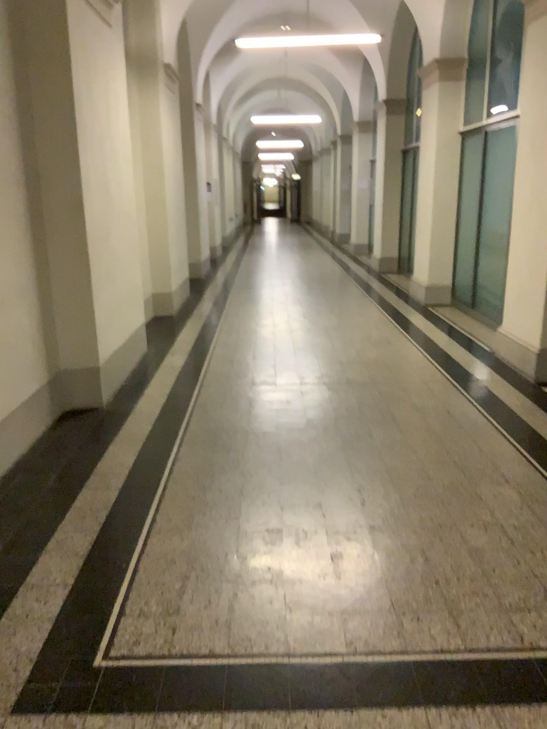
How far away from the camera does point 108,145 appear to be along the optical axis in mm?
4641

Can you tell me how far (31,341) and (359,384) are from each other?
2438 mm

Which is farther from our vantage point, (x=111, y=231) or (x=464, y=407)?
(x=111, y=231)

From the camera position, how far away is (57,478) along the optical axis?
11.0ft

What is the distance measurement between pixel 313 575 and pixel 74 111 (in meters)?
3.28

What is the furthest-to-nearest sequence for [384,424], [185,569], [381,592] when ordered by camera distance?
[384,424]
[185,569]
[381,592]

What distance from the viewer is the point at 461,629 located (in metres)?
2.14

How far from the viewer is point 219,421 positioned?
4.13 meters

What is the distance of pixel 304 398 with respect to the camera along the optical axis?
4531 mm

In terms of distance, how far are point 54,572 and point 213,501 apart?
85 centimetres

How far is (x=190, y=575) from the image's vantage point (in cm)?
247

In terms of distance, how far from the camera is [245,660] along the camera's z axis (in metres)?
2.01

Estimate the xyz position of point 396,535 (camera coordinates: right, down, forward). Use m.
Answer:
(0.56, 0.81, 2.74)

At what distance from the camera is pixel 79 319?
4281mm

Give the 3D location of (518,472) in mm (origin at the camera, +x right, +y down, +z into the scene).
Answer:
(1343, 634, 3324)

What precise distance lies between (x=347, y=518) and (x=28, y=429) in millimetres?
2015

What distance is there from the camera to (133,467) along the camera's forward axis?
346cm

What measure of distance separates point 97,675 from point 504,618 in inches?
56.1

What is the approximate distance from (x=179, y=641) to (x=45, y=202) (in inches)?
114

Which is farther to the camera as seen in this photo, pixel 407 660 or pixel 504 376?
pixel 504 376

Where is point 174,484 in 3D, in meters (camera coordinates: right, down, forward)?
(-0.53, 0.68, 3.26)

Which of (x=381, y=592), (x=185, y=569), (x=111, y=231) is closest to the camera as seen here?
(x=381, y=592)

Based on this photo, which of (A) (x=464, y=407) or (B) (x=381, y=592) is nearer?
(B) (x=381, y=592)
